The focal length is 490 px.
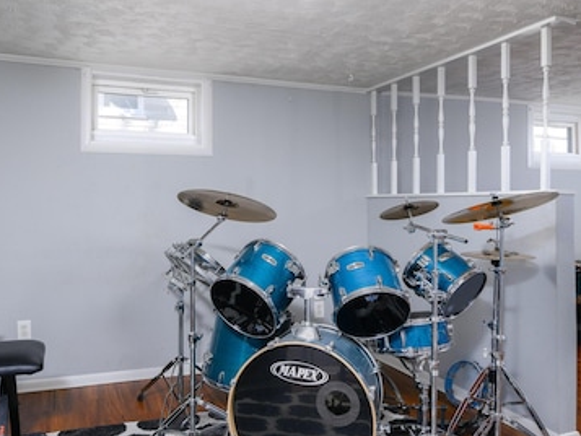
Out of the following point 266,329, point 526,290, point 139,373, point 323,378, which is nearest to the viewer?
point 323,378

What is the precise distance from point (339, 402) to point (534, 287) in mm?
1410

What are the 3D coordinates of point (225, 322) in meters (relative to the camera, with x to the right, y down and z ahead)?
(-0.35, 0.55, 2.56)

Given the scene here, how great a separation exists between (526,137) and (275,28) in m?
3.17

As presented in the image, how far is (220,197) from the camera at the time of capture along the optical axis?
7.57 ft

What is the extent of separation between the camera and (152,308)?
11.2 feet

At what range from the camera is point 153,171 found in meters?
3.41

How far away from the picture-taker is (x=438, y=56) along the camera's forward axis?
10.8 feet

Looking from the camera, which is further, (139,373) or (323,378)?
(139,373)

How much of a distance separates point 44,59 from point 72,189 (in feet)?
2.86

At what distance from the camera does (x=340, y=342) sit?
2.16 meters

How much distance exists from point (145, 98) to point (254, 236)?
4.27 feet

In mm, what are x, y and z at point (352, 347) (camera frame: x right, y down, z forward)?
(259, 562, 2182)

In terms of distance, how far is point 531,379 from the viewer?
2849 millimetres

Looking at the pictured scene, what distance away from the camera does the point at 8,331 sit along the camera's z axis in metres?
3.01

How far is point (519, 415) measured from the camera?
2.92 m

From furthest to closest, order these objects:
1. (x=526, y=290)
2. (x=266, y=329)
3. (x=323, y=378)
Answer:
(x=526, y=290), (x=266, y=329), (x=323, y=378)

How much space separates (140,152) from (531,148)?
12.0 ft

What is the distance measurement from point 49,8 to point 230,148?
1.61 m

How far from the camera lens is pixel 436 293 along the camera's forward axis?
225cm

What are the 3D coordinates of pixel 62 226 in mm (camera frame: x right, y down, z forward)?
(-1536, 59, 3160)

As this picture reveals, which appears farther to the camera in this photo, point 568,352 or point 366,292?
point 568,352

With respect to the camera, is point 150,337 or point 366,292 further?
point 150,337
